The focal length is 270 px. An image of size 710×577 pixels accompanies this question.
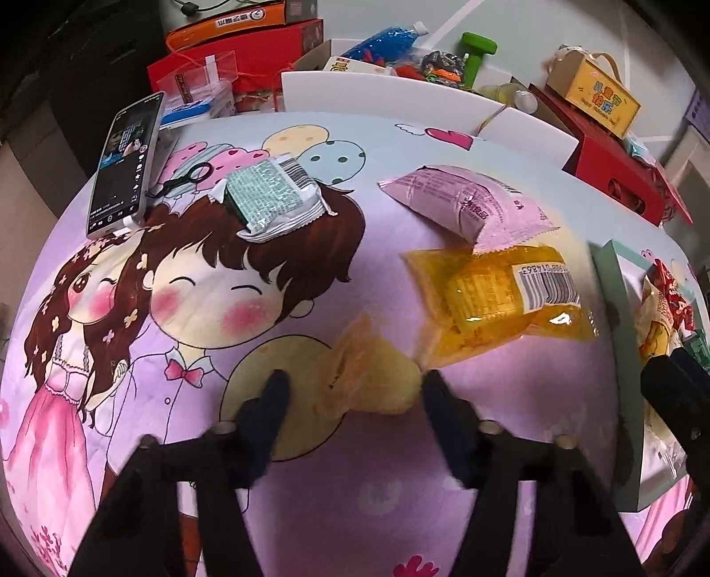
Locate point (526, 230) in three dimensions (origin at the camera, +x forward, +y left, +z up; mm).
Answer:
(118, -90, 39)

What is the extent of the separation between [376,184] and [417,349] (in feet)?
0.408

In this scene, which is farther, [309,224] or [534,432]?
[309,224]

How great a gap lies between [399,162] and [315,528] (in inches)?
10.02

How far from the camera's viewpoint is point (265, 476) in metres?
0.106

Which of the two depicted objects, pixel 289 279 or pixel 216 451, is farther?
pixel 289 279

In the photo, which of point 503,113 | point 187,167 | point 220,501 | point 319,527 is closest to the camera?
point 220,501

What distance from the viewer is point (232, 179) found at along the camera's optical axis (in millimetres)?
153

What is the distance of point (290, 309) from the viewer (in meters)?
0.141

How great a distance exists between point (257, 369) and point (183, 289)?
0.069 m

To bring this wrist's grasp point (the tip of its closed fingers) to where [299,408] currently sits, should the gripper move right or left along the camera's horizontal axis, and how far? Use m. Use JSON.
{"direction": "left", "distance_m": 0.025}

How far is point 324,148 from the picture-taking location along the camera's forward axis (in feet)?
0.673

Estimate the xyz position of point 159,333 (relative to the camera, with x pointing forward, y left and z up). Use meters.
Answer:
(0.128, 0.112, -0.016)

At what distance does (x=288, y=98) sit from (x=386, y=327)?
1.025 ft

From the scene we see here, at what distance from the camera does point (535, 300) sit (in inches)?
4.19

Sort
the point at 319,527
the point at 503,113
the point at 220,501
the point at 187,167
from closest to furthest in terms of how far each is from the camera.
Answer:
the point at 220,501 → the point at 319,527 → the point at 187,167 → the point at 503,113

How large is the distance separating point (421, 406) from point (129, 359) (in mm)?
169

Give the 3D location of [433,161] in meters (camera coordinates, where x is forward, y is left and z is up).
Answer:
(0.207, -0.070, 0.125)

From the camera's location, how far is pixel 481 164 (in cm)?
21.4

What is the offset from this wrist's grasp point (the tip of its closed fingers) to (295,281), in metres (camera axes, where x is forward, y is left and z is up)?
(0.018, 0.032, 0.048)

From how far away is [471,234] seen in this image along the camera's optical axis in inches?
4.88

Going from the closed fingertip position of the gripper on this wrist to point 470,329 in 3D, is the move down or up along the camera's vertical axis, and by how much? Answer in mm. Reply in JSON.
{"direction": "up", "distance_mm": 24}

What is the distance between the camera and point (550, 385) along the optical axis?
13.0 centimetres

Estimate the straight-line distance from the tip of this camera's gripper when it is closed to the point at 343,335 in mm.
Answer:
21

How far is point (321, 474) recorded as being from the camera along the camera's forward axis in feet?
0.355

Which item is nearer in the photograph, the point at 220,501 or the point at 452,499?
the point at 220,501

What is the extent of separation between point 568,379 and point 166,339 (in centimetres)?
24.7
